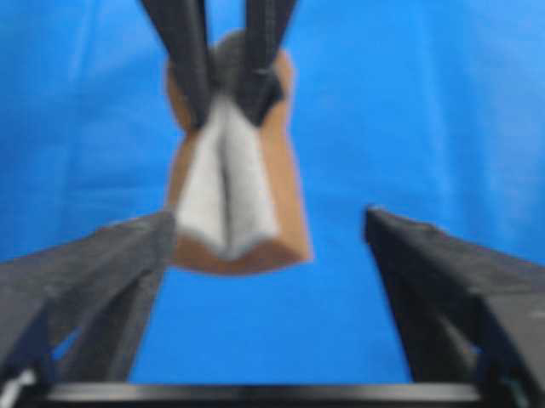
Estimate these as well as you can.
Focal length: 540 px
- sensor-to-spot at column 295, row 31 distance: 16.2 inches
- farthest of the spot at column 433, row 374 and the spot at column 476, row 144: the spot at column 476, row 144
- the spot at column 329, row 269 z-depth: 13.2 inches
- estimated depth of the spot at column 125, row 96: 16.0 inches
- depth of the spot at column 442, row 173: 14.0 inches
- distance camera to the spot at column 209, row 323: 13.0 inches
